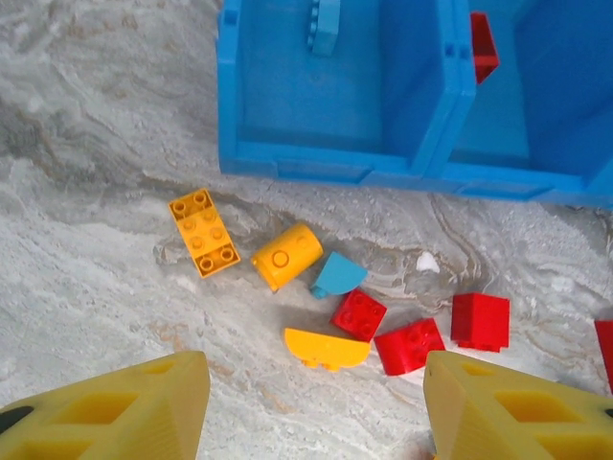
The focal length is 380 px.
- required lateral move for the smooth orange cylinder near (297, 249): left
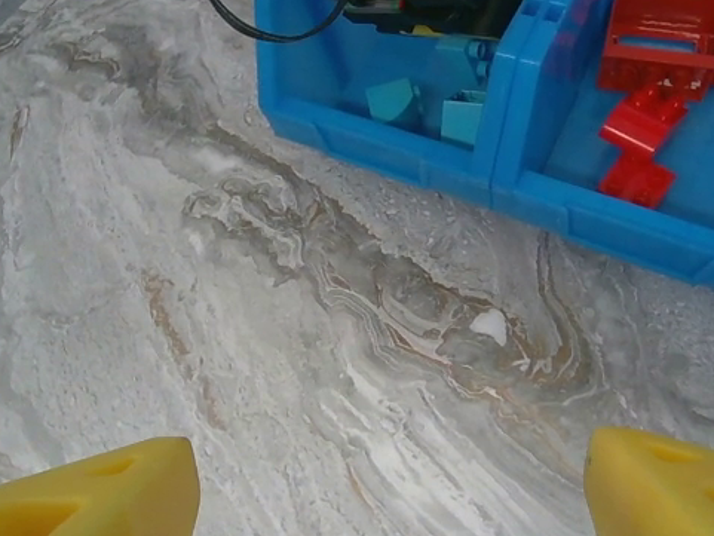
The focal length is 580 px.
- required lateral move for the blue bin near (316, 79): left
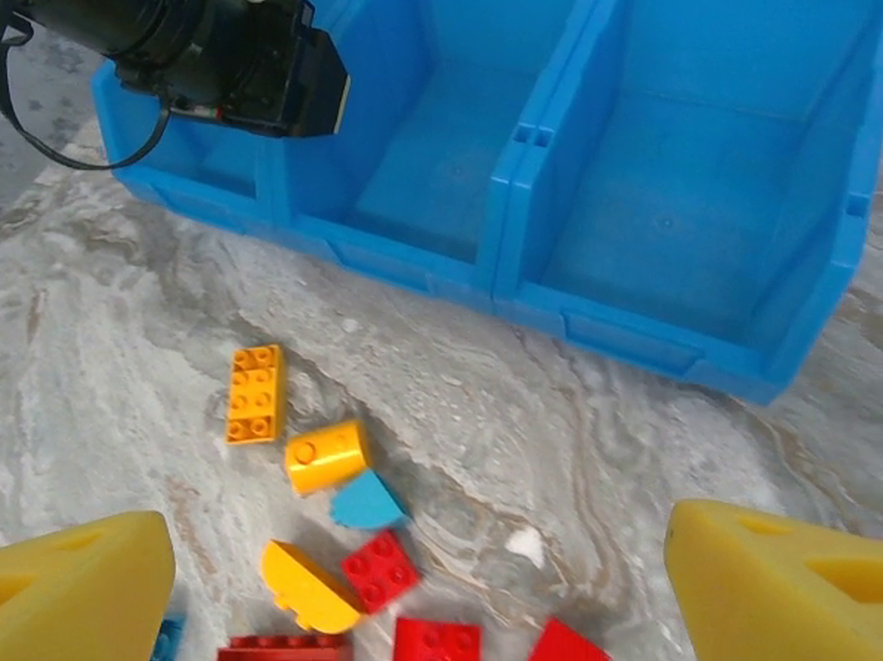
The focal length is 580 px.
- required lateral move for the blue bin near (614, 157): right
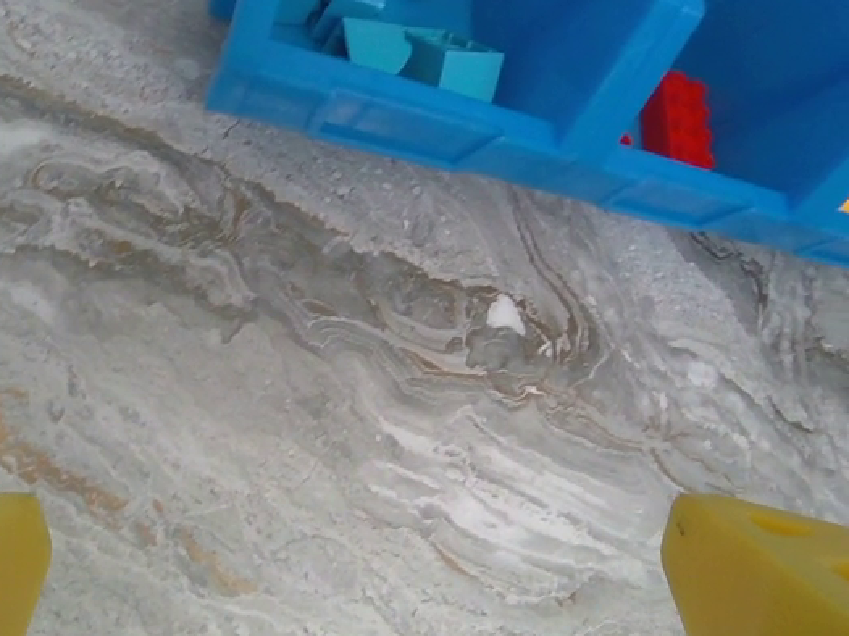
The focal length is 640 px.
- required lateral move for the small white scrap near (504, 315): right
